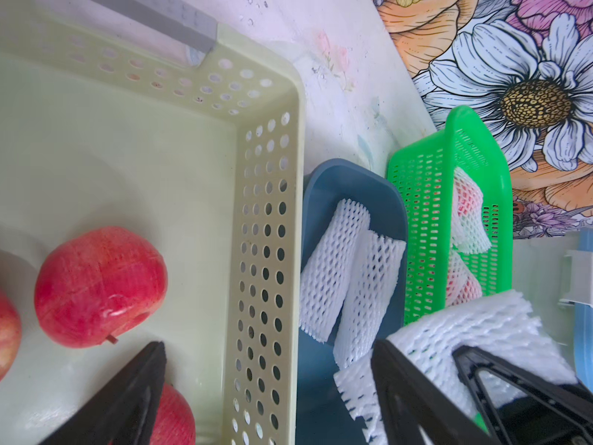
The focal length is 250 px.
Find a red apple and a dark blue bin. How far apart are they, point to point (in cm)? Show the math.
Red apple: at (102, 279), depth ≈ 12.4 cm
Dark blue bin: at (337, 181), depth ≈ 26.3 cm
Difference across the image ≈ 16.6 cm
Depth difference = 26.3 - 12.4 = 13.9 cm
Distance = sqrt(difference across the image^2 + depth difference^2) = sqrt(16.6^2 + 13.9^2) = 21.7 cm
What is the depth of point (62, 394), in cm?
15.5
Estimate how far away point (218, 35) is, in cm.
13.2
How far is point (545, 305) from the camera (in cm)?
39.0
